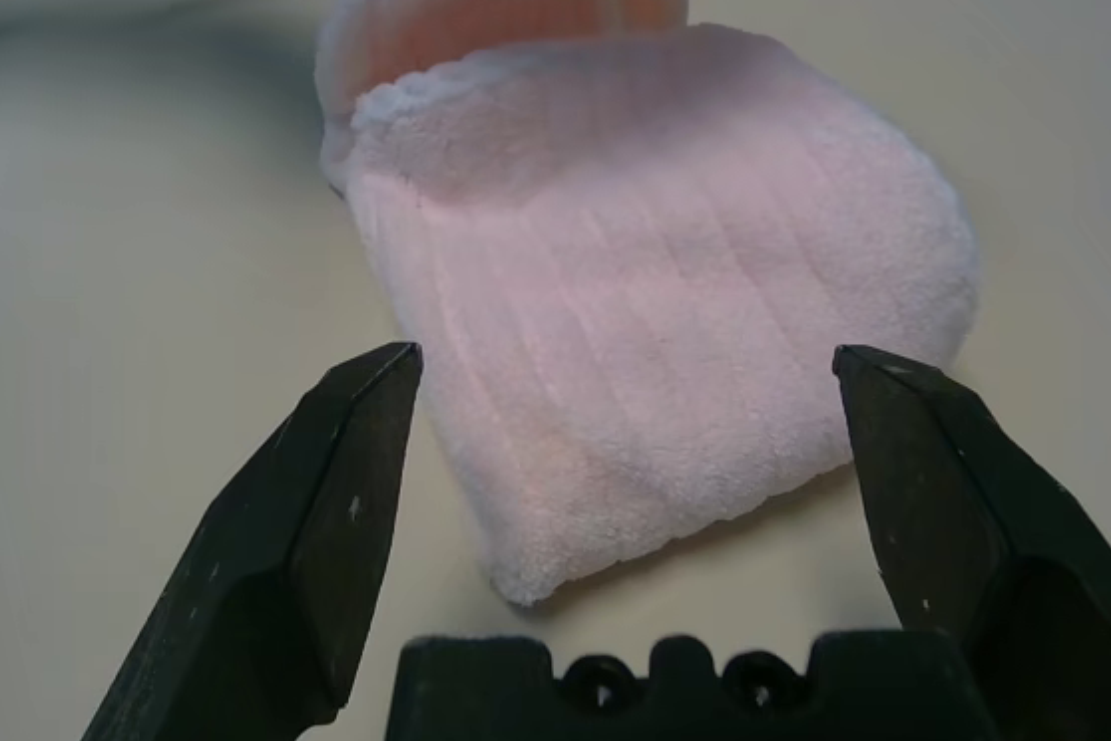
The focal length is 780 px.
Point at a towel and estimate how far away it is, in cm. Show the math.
Location: (630, 220)
Edges: (365, 239), (803, 63)
Size in the image = sqrt((803 - 365)^2 + (239 - 63)^2) = 472 px
Real size ≈ 13.1 cm
Distance from the camera = focal length * real size / size in the image = 780 * 13.1 / 472 = 21.6 cm
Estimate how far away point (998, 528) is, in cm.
7.7
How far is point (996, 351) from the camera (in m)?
0.216
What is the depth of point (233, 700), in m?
0.073
